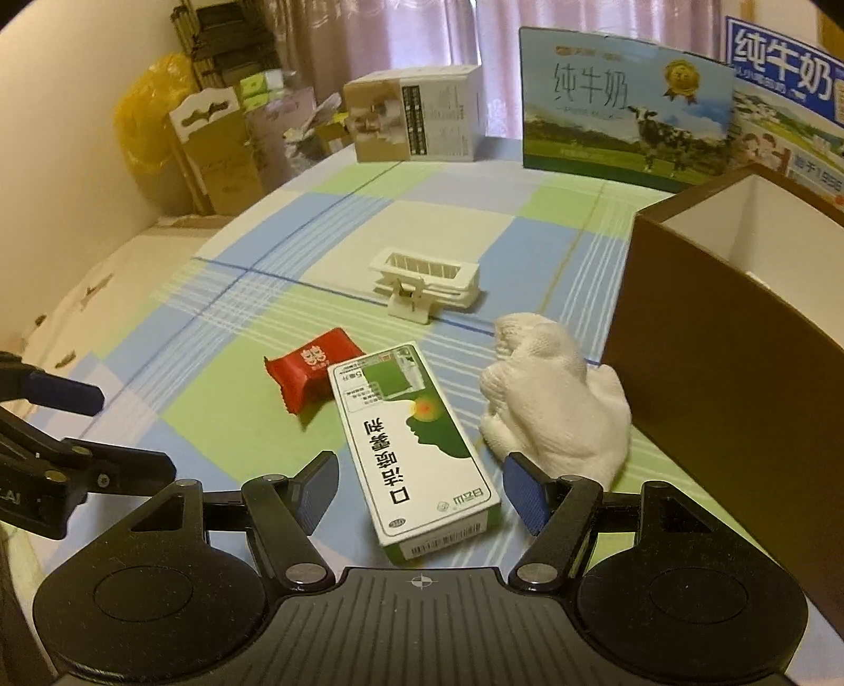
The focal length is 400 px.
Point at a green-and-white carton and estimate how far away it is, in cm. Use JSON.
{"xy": [429, 494], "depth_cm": 16.4}
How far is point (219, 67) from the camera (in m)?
1.174
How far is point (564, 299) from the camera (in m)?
0.286
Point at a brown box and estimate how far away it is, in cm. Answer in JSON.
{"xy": [725, 344], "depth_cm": 12.9}
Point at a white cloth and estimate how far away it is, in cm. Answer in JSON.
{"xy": [564, 413], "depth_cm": 16.5}
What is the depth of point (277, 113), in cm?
99.3
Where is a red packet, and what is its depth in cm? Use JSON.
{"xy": [300, 372], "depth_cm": 23.2}
